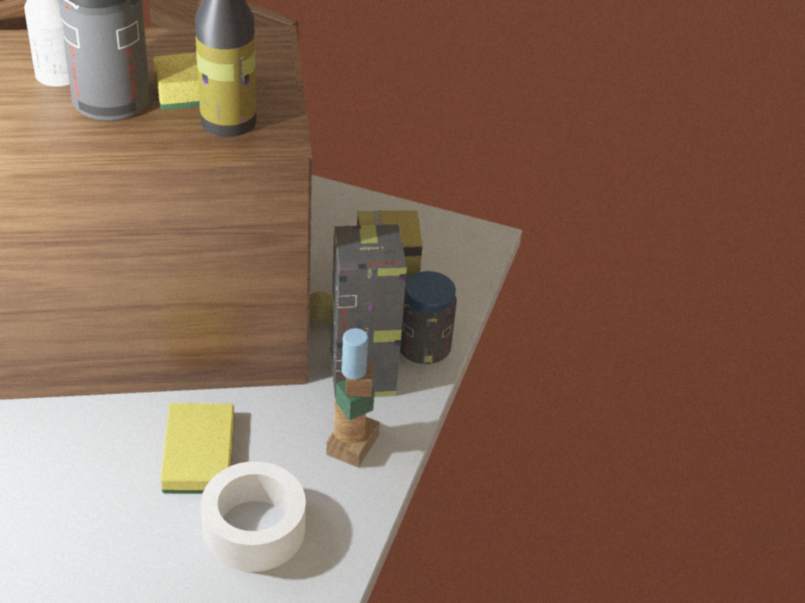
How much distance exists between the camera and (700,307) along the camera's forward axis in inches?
111.94

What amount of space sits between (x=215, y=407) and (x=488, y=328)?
51.60 inches

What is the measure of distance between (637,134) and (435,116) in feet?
1.667

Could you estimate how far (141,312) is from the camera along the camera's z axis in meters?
1.463

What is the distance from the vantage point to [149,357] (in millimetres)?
1514

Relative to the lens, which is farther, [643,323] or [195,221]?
[643,323]

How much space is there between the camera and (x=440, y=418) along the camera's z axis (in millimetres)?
1554

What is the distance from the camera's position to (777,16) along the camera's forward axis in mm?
3751

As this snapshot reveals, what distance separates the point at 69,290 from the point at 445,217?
0.588 m

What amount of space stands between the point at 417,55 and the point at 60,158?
2262 millimetres

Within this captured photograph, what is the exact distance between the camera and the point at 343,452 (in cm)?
148.4

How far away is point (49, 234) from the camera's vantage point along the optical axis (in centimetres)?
136.9

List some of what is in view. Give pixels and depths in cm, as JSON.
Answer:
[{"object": "ball", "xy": [321, 307], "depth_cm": 162.4}, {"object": "jar", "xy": [428, 317], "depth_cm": 155.3}]

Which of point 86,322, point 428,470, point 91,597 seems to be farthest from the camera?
point 428,470

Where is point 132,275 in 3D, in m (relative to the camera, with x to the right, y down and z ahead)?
(-0.294, -0.029, 1.423)

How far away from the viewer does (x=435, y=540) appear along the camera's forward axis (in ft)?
7.726

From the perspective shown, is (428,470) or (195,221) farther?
(428,470)

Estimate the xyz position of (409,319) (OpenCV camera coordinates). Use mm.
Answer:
(9, 22, 1566)
